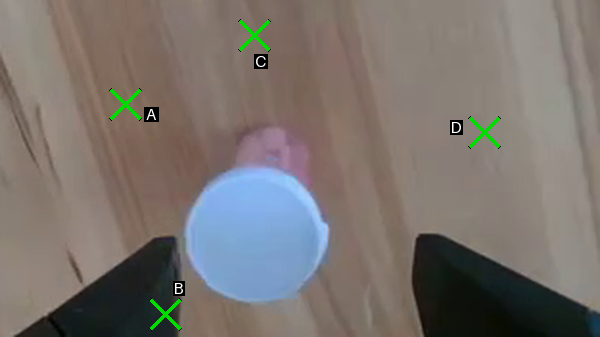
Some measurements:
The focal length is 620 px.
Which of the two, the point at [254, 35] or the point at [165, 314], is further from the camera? the point at [254, 35]
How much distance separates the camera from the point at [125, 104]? 176 mm
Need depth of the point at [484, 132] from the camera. 175 mm
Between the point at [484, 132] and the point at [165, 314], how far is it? 115 mm
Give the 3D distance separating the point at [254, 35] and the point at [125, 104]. 42 mm
